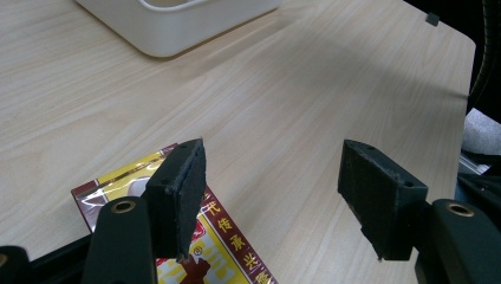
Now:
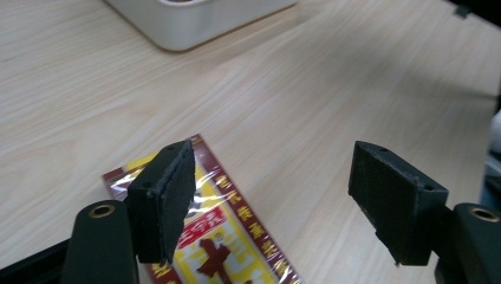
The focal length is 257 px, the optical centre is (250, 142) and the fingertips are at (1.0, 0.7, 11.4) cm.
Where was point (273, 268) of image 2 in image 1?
[255, 280]
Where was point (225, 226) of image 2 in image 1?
[204, 239]
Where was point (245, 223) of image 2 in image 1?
[225, 235]
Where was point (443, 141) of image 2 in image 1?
[420, 141]
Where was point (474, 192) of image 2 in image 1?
[449, 190]
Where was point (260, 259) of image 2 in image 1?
[241, 273]
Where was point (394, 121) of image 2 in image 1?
[373, 123]
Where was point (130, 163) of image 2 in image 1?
[103, 176]
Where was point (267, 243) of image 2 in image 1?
[249, 255]
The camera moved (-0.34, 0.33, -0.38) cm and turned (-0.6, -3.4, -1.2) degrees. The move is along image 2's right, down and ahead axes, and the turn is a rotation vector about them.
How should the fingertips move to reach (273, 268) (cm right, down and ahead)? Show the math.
In image 1: (255, 280)
Lens distortion: small
Without the rotation = (255, 280) rotated by (0.6, 3.4, 1.2) degrees = (267, 277)
Disparity in y = 277 - 268 = 9 px, too small to triangulate
Depth ≈ 12.7 cm
Right of the camera = (x - centre x) · depth / focal length = (273 - 250) · 12.7 / 257 = 1.1 cm
Down from the camera = (y - centre y) · depth / focal length = (268 - 142) · 12.7 / 257 = 6.2 cm
Offset = (right, down, depth) - fingertips = (1.1, 6.2, 12.7) - (1.0, 0.7, 11.4) = (0.1, 5.5, 1.3) cm
Is that point where the fingertips would close? no
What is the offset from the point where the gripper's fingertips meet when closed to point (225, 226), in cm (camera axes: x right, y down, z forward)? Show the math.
In image 1: (204, 239)
Lens distortion: small
Without the rotation = (204, 239) rotated by (0.6, 3.4, 1.2) degrees = (218, 234)
Disparity in y = 234 - 226 = 8 px, too small to triangulate
Depth ≈ 13.3 cm
Right of the camera = (x - centre x) · depth / focal length = (225 - 250) · 13.3 / 257 = -1.3 cm
Down from the camera = (y - centre y) · depth / focal length = (226 - 142) · 13.3 / 257 = 4.3 cm
Offset = (right, down, depth) - fingertips = (-1.3, 4.3, 13.3) - (1.0, 0.7, 11.4) = (-2.3, 3.6, 1.9) cm
Is that point where the fingertips would close? no
